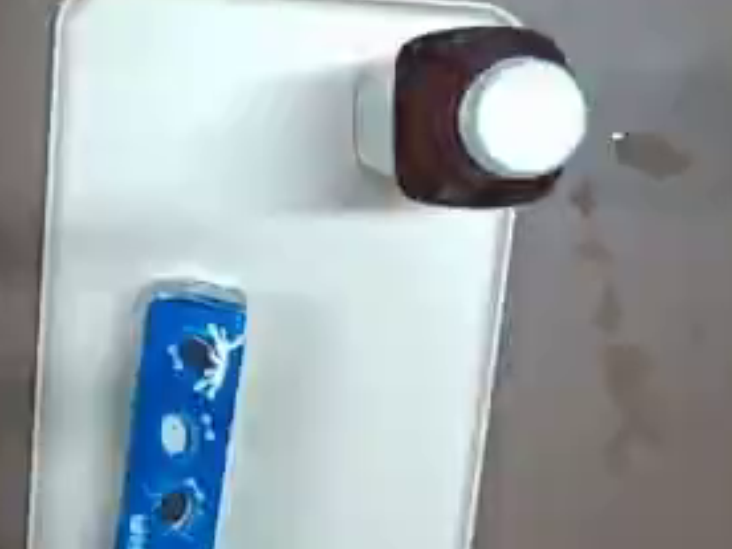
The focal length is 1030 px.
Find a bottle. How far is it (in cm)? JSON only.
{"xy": [470, 118], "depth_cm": 34.0}
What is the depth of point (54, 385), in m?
0.610
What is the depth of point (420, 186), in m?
0.402
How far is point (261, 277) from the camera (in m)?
0.596
